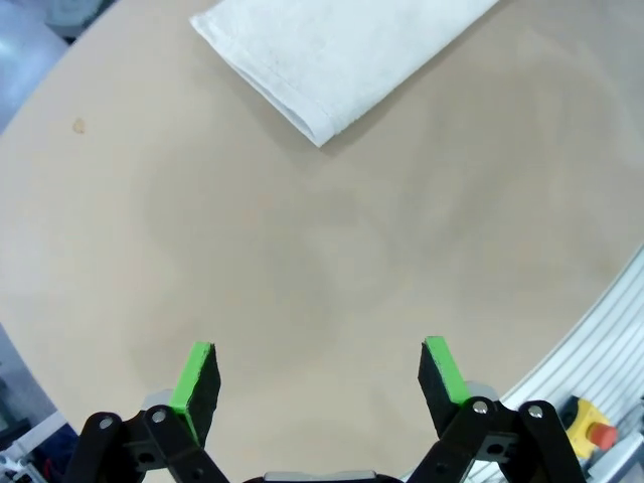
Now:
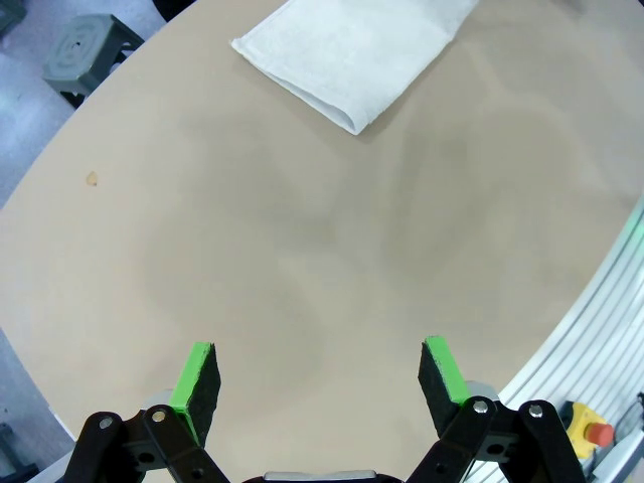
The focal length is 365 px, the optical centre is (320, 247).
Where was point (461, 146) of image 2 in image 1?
[496, 113]
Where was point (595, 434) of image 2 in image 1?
[597, 434]
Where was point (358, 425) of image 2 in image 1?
[358, 413]
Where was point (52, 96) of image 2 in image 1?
[56, 41]
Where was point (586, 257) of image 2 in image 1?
[615, 251]
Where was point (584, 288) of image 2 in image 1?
[609, 284]
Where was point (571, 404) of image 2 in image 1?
[576, 399]
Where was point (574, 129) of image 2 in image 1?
[614, 111]
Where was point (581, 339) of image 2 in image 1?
[593, 333]
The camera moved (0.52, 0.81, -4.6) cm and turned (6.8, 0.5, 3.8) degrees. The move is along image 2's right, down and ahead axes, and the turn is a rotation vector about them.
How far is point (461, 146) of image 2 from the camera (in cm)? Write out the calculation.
In image 1: (496, 113)
Lens distortion: too large to triangulate
Depth by eye: about 36.6 cm
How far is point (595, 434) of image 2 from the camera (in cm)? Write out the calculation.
In image 1: (597, 434)
Lens distortion: too large to triangulate
Depth by eye: about 38.7 cm
